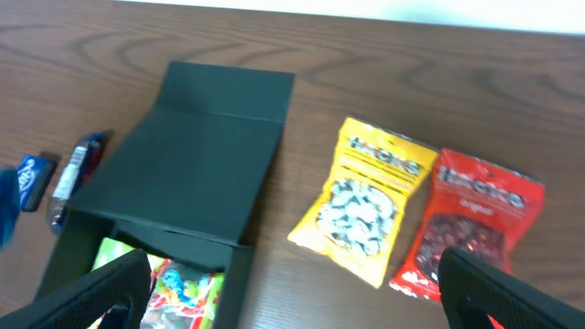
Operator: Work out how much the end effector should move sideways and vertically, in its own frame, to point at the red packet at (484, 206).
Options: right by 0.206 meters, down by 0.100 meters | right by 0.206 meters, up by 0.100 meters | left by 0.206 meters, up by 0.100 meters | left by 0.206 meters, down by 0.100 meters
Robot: right by 0.206 meters, down by 0.100 meters
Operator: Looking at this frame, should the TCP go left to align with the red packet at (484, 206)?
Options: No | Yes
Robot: No
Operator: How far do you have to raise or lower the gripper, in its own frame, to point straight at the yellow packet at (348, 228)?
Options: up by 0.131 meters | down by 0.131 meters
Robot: down by 0.131 meters
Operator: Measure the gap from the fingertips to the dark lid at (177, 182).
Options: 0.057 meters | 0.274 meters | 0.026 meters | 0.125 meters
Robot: 0.274 meters
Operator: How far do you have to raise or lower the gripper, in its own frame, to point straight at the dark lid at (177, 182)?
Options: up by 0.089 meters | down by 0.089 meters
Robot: down by 0.089 meters
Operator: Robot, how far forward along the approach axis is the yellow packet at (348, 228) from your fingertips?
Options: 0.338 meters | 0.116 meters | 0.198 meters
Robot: 0.198 meters
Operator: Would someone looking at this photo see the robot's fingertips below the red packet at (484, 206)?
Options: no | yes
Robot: yes
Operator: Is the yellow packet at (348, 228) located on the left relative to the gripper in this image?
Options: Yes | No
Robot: No
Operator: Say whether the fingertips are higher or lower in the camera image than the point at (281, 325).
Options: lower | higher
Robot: higher
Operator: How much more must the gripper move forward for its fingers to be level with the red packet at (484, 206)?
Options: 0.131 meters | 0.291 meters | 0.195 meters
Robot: 0.195 meters
